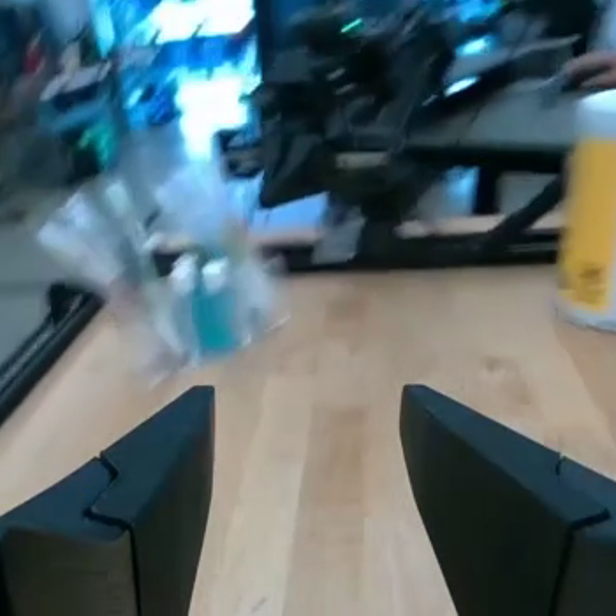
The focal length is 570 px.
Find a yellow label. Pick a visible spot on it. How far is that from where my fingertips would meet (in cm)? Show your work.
Where the fingertips would meet: at (305, 404), depth ≈ 11.0 cm
Yellow label: at (602, 161), depth ≈ 49.8 cm
Ahead = object depth − fingertip depth = 49.8 − 11.0 = 38.8 cm
Right of the fingertips ≈ 29.8 cm
Down from the fingertips ≈ -14.6 cm
Straight-line distance = √(ahead² + right² + down²) = √(38.8² + 29.8² + (-14.6)²) = 51.1 cm
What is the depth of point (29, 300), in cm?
303.4
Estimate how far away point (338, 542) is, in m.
0.384
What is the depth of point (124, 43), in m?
5.017
